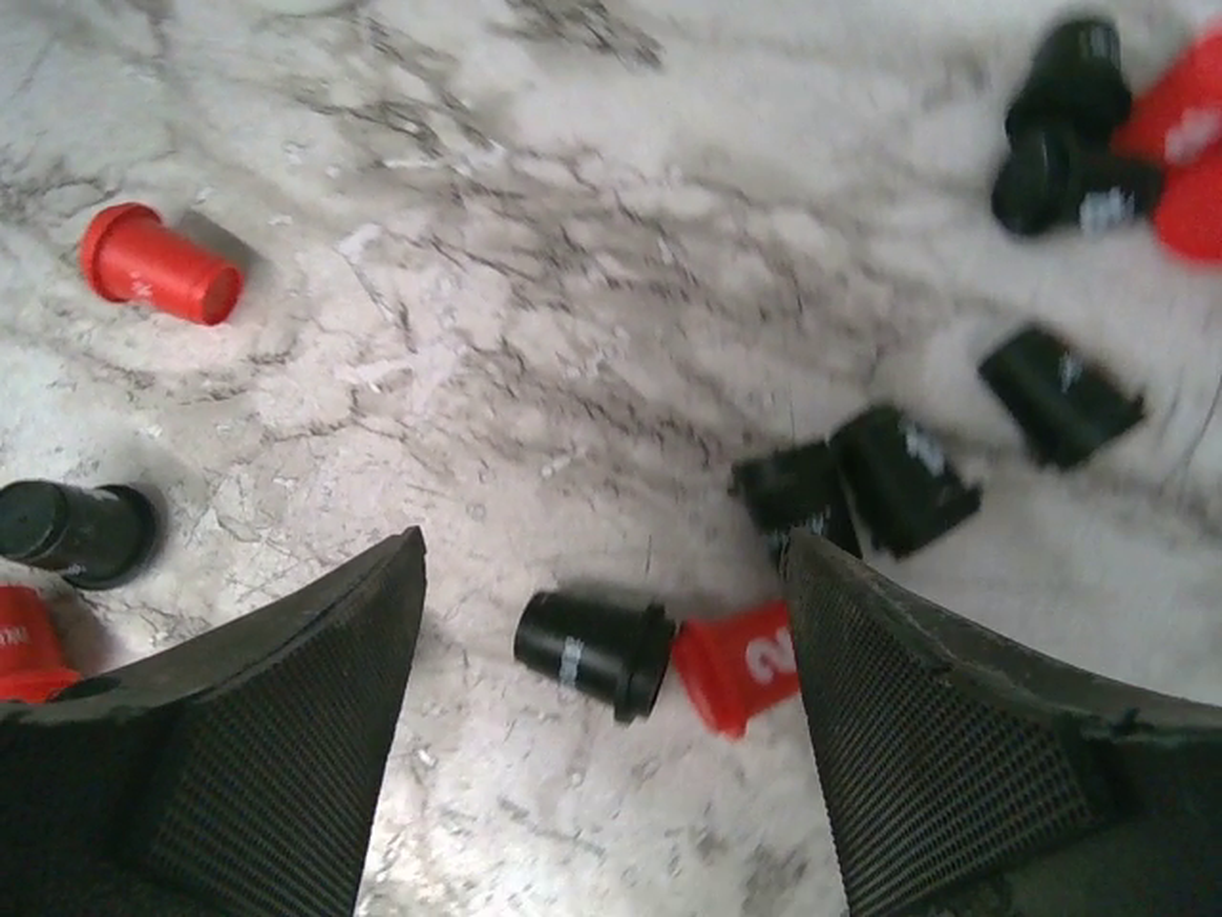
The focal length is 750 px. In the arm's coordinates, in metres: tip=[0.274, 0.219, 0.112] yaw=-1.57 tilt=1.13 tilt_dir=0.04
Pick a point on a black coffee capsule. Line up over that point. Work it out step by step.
Black coffee capsule: pixel (1062, 400)
Where the gripper would land: (625, 593)
Gap right in the picture ≈ 0.132 m
Gap up in the picture ≈ 0.053 m
Picture right, in the arm's axes = (cos(yaw), sin(yaw)) = (cos(-1.57), sin(-1.57)) = (0.001, -1.000)
Picture up, in the arm's axes = (-sin(yaw), cos(yaw)) = (1.000, 0.001)
Move = gap right · picture right + gap up · picture up = 0.132 · (0.001, -1.000) + 0.053 · (1.000, 0.001) = (0.053, -0.132) m
Goal = tip + move = (0.274, 0.219) + (0.053, -0.132) = (0.327, 0.087) m
Length of the move = √(0.053² + (-0.132)²) = 0.142 m
Lined up before moving (within 0.02 m)? 0.142 ≥ 0.02, so no
